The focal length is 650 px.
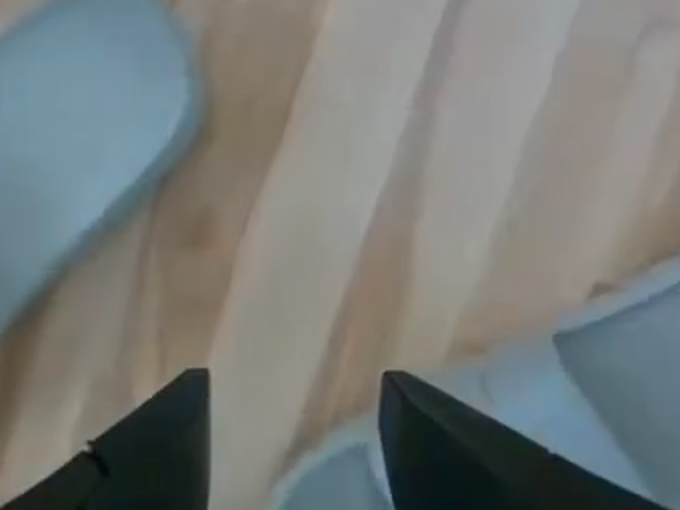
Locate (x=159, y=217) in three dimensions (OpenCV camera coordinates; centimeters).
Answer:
(-7.5, -1.6, 25.9)

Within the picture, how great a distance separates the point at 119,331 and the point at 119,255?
3.2cm

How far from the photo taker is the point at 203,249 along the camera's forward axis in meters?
0.261

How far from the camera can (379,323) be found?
268mm

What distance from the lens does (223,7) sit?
0.843 ft

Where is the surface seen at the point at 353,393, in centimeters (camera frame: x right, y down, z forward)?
(0.4, 5.7, 26.8)

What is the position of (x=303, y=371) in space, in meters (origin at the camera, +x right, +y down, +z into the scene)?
(-0.016, 0.048, 0.267)

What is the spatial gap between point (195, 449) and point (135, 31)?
0.189m

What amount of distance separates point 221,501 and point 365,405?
0.243 feet

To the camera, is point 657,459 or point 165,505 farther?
point 657,459

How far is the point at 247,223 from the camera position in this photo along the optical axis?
0.859ft

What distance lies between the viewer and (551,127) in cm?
26.8

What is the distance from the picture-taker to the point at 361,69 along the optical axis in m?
0.262

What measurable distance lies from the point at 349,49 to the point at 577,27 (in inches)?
3.41

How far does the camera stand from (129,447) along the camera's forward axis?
0.236 feet

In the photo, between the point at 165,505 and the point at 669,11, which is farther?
the point at 669,11

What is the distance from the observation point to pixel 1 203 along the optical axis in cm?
23.1

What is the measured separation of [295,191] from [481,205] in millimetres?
73

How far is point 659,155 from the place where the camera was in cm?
27.1

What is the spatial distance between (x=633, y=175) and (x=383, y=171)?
0.096 meters
